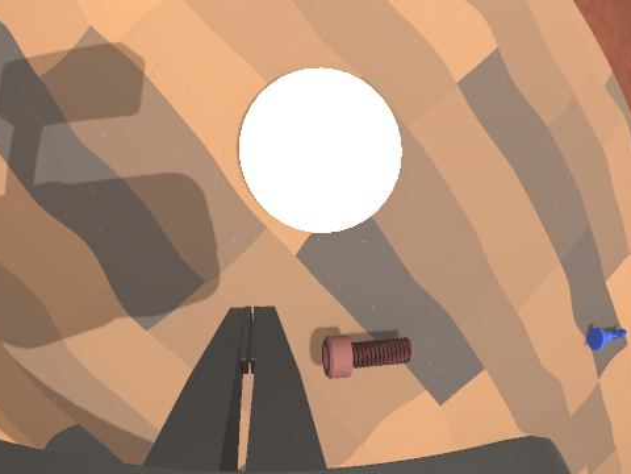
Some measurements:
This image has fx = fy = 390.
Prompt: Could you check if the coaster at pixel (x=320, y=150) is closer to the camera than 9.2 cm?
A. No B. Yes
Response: A.

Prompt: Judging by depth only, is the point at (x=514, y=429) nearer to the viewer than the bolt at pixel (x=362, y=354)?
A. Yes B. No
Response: B.

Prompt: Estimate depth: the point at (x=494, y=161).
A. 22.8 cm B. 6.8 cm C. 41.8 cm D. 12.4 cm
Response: A.

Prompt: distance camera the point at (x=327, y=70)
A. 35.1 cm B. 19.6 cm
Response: B.

